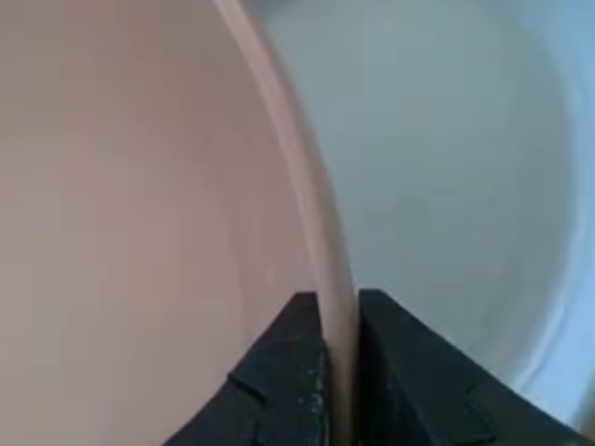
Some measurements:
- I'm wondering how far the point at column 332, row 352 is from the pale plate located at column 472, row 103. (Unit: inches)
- 4.9 in
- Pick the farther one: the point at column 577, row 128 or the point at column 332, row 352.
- the point at column 577, row 128
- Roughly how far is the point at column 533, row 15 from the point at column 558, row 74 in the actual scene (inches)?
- 0.7 in
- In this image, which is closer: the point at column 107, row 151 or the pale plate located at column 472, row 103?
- the point at column 107, row 151
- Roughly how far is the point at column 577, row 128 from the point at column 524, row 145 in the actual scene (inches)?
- 0.5 in
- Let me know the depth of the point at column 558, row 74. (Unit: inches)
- 6.9 in
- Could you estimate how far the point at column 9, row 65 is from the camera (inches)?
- 6.6 in
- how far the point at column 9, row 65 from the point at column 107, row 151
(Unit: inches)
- 1.5 in
